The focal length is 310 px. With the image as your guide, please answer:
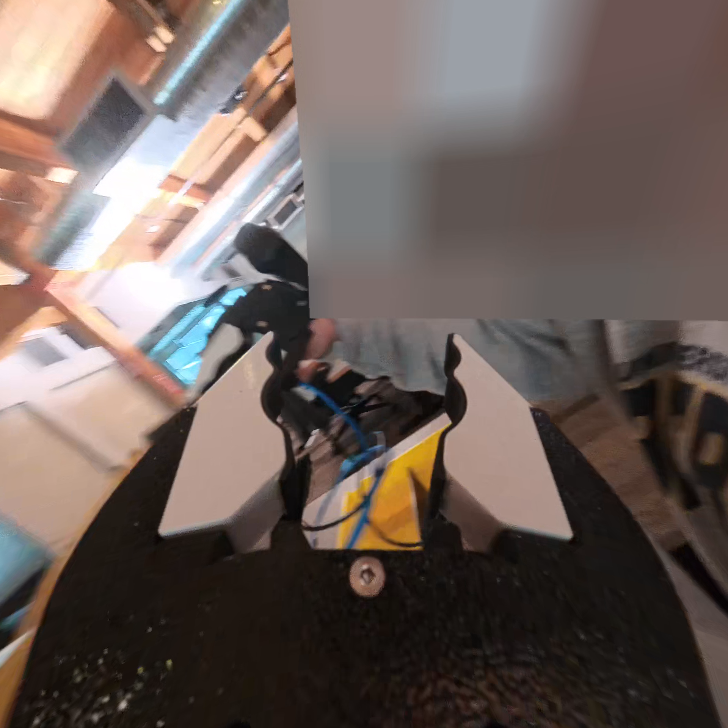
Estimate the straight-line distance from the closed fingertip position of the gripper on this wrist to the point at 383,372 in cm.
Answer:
21.3

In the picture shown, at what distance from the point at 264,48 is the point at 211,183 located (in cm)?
312.0

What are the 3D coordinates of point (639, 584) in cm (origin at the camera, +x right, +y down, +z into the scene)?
(4.7, 3.8, 5.2)

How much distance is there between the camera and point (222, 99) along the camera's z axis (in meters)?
2.217

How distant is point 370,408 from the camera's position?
257.4cm

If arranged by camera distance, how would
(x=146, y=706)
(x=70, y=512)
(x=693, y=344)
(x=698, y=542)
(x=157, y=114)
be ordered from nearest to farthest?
(x=146, y=706), (x=693, y=344), (x=698, y=542), (x=157, y=114), (x=70, y=512)

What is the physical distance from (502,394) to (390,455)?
0.766 m

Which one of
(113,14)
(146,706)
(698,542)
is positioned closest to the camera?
(146,706)

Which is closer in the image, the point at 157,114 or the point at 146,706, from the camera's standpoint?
the point at 146,706

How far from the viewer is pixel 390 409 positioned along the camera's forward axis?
2.597 meters

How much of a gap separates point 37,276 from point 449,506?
442.0 cm

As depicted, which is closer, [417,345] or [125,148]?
[417,345]

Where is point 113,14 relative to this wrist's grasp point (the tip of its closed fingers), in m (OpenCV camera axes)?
(-1.741, -2.416, 1.971)

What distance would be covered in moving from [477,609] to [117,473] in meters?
4.883

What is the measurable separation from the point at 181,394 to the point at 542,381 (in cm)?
394.4

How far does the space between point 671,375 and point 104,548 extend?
1.224 feet

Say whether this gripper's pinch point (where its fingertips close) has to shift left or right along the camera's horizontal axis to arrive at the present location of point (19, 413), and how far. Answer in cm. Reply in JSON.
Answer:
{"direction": "left", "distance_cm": 382.1}

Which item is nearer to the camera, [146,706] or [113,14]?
[146,706]

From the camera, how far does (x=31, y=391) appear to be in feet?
11.707

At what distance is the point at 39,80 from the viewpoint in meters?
2.132

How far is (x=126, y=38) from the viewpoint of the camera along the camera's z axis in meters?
2.289

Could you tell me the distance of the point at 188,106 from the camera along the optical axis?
2.066 meters

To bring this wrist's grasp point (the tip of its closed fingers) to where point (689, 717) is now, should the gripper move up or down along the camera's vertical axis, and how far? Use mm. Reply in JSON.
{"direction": "down", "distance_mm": 62}

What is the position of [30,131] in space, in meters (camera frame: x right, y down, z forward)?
(-2.491, -1.737, 2.284)

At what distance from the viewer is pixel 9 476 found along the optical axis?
3020mm

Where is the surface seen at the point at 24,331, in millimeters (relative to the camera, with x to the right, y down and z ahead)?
(-3655, -353, 3288)

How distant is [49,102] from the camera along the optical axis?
7.471 feet
